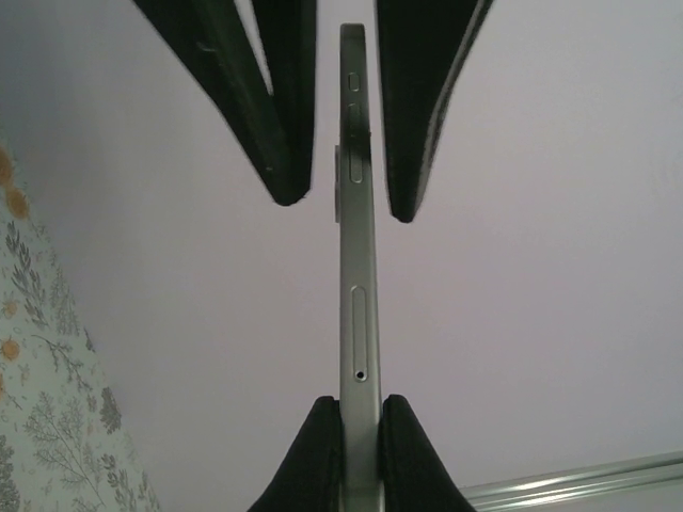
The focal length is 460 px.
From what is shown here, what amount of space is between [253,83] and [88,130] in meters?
0.440

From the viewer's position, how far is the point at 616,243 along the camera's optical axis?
52.1cm

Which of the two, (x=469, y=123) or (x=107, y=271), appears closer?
(x=469, y=123)

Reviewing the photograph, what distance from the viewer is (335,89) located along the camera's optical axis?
0.459 meters

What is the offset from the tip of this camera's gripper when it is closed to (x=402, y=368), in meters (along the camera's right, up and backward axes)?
(0.072, -0.106, -0.477)

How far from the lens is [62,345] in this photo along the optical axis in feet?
1.614

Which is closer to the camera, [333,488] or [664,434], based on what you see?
[333,488]

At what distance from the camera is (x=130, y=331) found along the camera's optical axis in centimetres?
54.4

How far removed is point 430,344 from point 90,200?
416mm

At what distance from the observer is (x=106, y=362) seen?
55.6cm

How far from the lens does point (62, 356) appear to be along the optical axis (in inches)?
19.24

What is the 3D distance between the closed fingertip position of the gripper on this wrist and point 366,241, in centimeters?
3.8

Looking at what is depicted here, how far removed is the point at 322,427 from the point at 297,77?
0.094 metres

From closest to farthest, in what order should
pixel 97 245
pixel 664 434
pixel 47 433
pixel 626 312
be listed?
1. pixel 47 433
2. pixel 97 245
3. pixel 626 312
4. pixel 664 434

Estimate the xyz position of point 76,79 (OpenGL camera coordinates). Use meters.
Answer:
(-0.256, 0.171, -0.450)

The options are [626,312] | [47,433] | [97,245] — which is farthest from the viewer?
[626,312]

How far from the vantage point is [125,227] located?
0.502 meters

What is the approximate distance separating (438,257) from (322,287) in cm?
13.7

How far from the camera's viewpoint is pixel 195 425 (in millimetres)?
593

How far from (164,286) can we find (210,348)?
0.092m

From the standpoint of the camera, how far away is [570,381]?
58.7cm

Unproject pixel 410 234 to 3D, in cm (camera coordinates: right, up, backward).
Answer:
(7.7, 2.4, -51.1)

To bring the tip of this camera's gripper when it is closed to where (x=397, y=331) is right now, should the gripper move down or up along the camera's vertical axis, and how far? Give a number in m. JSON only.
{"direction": "down", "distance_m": 0.056}

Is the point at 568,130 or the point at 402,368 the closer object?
the point at 568,130

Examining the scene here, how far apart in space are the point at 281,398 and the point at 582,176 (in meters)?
0.443

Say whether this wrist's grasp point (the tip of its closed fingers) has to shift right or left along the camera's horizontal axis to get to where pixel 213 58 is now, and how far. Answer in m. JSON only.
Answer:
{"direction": "left", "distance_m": 0.031}

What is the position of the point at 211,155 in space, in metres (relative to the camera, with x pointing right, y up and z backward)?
(-0.133, 0.104, -0.479)
